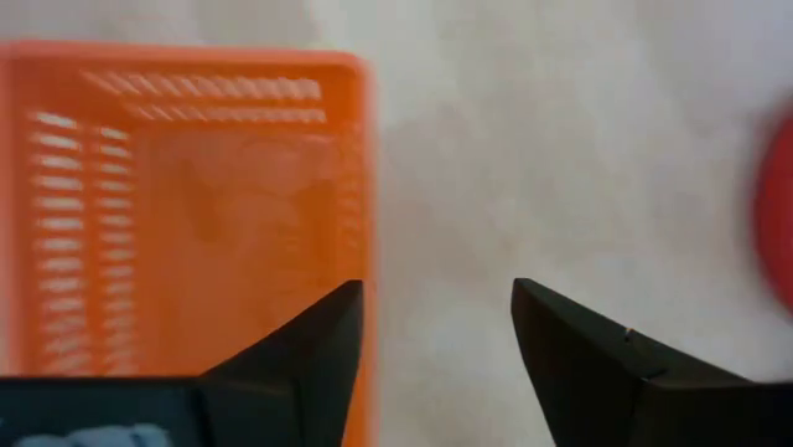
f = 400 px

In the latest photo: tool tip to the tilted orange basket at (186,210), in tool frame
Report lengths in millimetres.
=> left by 103 millimetres; up by 1 millimetre; forward by 70 millimetres
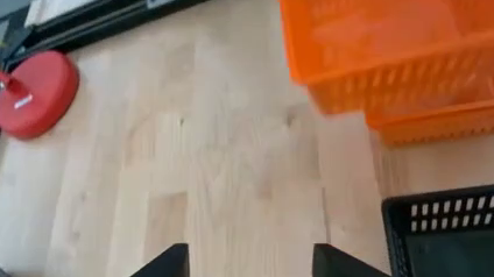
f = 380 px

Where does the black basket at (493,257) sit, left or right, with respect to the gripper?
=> right
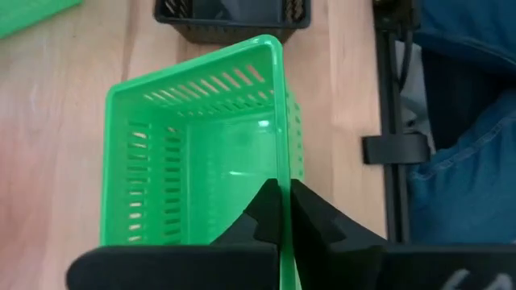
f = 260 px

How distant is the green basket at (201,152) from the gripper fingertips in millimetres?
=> ~98 millimetres
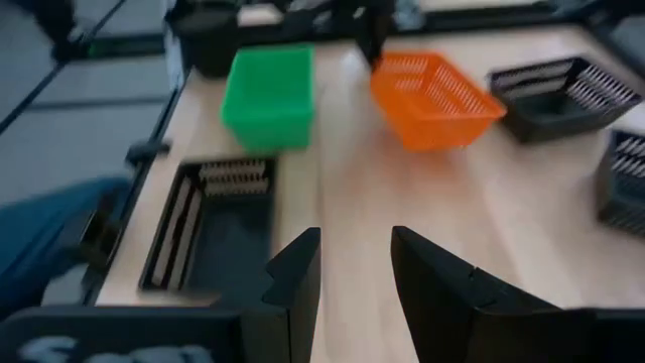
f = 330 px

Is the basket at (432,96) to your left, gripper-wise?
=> no
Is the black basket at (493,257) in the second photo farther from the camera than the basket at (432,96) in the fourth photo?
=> no
